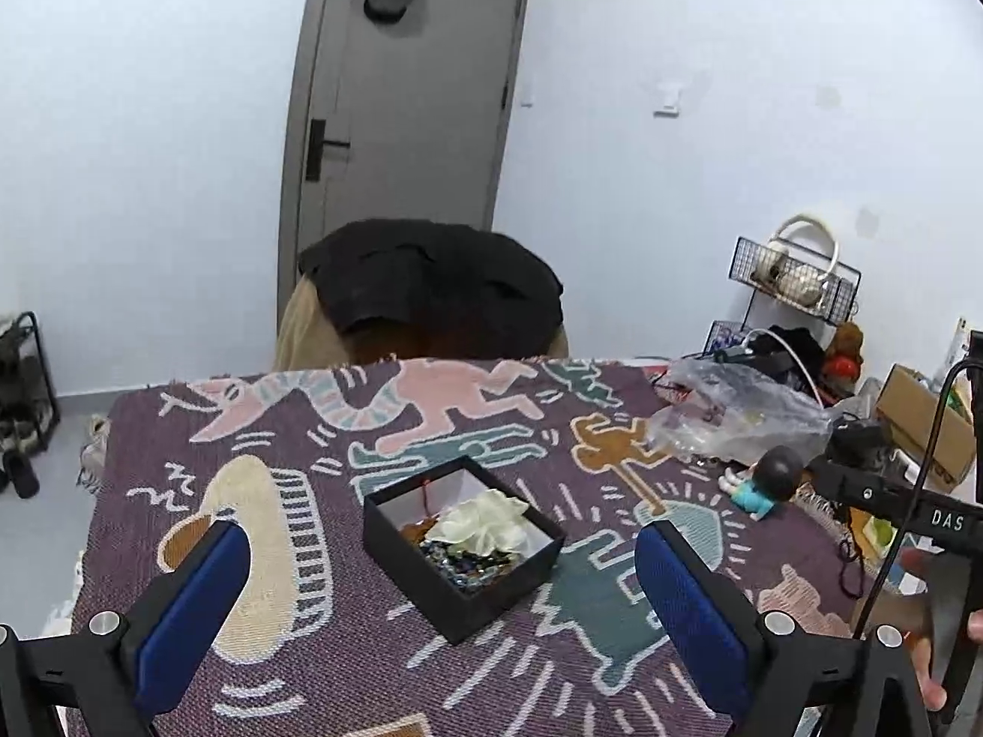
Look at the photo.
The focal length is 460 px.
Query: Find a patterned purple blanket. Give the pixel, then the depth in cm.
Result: (361, 693), 24.6 centimeters
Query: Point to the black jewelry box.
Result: (463, 554)
